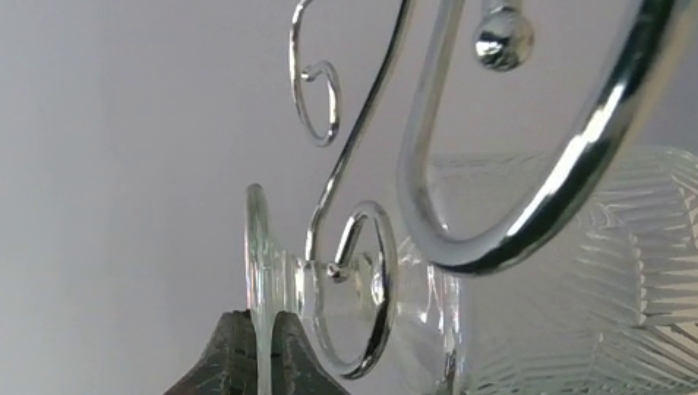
Question: what depth is the spot at pixel (35,18) at
Round it.
Answer: ~43 centimeters

Question: Estimate how far from the lens the spot at pixel (18,227) is. Round it.
Answer: ~47 centimeters

Question: Distance of the spot at pixel (180,145) from the lens? Round it.
Answer: ~48 centimeters

Question: Estimate the distance between the camera and the spot at pixel (226,76). Round it.
Answer: ~47 centimeters

